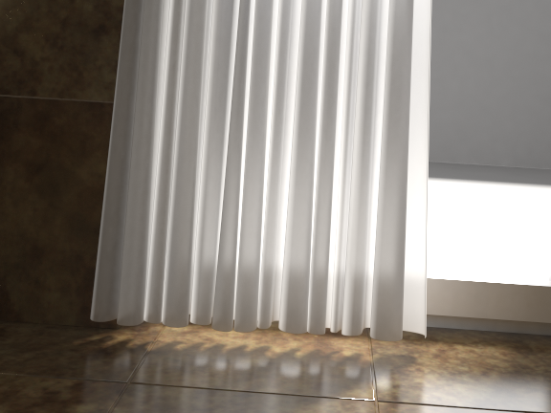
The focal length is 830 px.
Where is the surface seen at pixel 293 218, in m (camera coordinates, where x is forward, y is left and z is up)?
(1.32, -0.03, -0.02)

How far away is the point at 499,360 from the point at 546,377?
0.26 feet

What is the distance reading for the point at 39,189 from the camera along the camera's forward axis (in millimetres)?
1397

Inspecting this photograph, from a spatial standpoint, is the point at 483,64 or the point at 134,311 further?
the point at 483,64

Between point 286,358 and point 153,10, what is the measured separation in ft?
1.84

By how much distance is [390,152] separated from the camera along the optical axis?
4.21 ft

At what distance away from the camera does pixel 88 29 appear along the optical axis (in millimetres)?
1344

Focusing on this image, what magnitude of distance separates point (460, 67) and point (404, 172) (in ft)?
8.79

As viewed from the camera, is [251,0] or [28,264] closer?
[251,0]

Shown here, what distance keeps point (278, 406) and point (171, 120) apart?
0.44m

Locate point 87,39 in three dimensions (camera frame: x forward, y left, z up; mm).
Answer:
(1348, 309, 267)

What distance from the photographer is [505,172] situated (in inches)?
145

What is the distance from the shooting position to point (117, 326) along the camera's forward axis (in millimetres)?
1426

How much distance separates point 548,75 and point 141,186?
2.94m

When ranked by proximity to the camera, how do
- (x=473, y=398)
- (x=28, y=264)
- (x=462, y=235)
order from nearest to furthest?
(x=473, y=398) < (x=28, y=264) < (x=462, y=235)

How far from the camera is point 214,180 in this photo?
4.35 feet

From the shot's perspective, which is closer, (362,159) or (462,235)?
(362,159)

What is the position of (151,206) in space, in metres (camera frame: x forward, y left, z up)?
(1.38, 0.20, 0.00)

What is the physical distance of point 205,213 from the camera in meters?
1.33

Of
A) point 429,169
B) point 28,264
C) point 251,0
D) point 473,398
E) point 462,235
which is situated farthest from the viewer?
point 429,169

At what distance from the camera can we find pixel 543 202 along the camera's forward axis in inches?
117

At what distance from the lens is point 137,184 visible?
1318 mm

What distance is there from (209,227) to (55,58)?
0.37 metres
